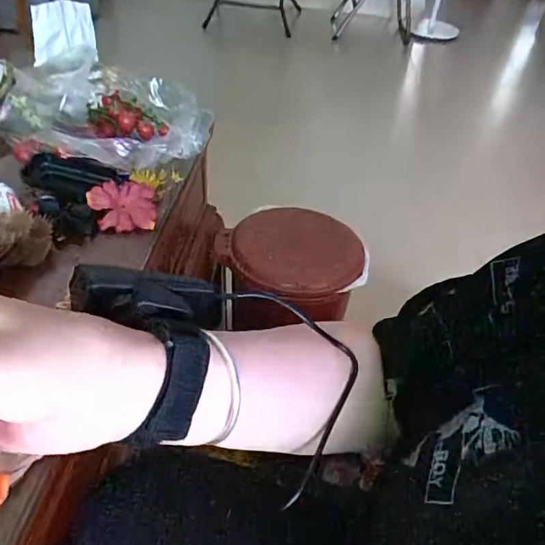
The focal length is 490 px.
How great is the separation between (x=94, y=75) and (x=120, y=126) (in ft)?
0.260

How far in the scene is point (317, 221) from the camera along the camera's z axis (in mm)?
987

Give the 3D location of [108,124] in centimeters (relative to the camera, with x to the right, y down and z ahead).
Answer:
(-24.9, -22.5, 75.0)

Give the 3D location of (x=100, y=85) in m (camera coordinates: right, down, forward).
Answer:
(-0.252, -0.274, 0.726)

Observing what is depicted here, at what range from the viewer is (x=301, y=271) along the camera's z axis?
0.978 meters

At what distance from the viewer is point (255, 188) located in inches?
47.51

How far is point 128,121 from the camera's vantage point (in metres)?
0.754

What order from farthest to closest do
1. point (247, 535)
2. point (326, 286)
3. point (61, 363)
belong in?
point (326, 286), point (247, 535), point (61, 363)

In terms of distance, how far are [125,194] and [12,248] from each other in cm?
14.9

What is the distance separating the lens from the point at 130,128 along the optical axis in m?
0.760

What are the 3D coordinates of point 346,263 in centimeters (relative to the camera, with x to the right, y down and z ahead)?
(15.0, -1.9, 100.2)

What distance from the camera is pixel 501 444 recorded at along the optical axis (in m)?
0.214

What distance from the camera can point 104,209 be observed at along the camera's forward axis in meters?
0.598

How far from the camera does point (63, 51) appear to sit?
28.41 inches

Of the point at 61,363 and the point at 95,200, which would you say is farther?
the point at 95,200

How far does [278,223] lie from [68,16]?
1.589 feet

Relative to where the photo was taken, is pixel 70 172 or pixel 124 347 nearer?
pixel 124 347

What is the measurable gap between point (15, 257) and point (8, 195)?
0.119 metres

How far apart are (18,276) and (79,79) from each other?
33.9 cm

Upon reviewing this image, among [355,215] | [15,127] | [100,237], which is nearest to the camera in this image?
[100,237]

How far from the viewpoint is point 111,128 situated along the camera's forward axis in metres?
0.743

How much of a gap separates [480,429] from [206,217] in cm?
86.0

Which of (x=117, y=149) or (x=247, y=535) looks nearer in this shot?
(x=247, y=535)
